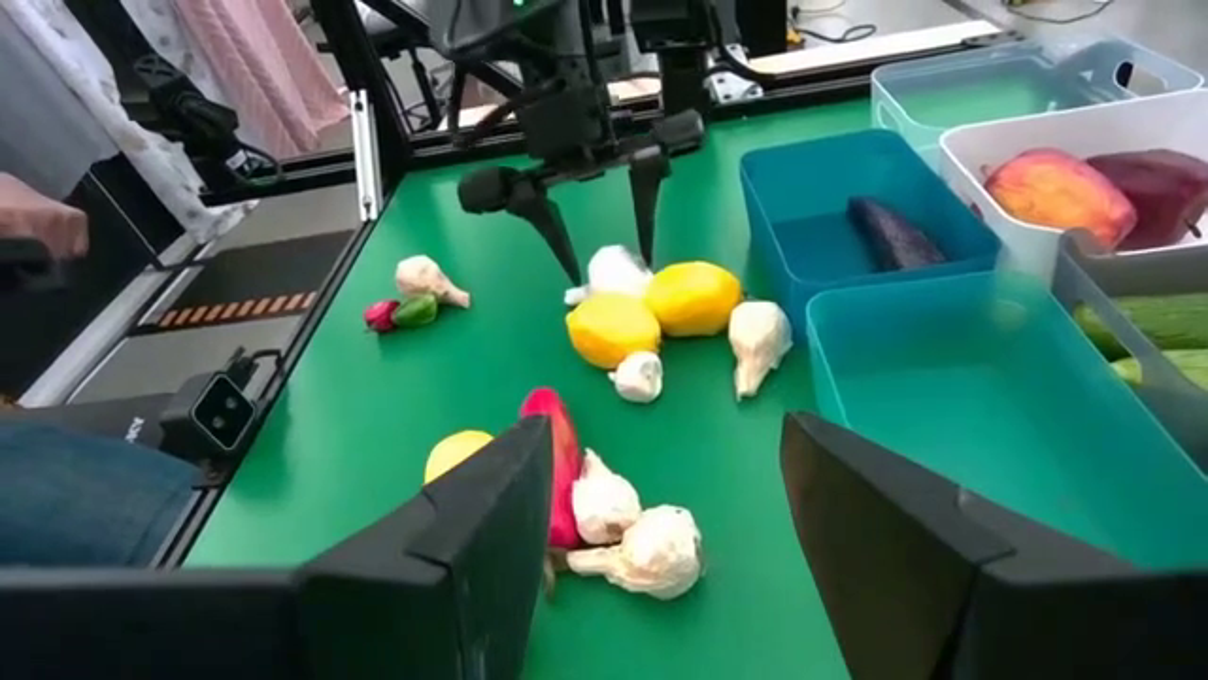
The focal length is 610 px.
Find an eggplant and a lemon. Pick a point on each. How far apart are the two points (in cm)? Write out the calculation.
Eggplant: pixel (899, 244), depth ≈ 43.2 cm
Lemon: pixel (614, 331), depth ≈ 40.9 cm
Difference in the image plane ≈ 21.2 cm
Depth difference = 43.2 − 40.9 = 2.3 cm
Distance = √(difference in the image plane² + depth difference²) = √(21.2² + 2.3²) = 21.3 cm
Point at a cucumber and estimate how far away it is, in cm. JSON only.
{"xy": [1167, 318], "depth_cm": 33.0}
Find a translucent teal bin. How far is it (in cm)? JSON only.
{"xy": [963, 374], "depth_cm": 37.3}
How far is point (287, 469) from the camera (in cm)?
42.2
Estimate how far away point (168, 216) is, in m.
2.813
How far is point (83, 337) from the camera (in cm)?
224.4
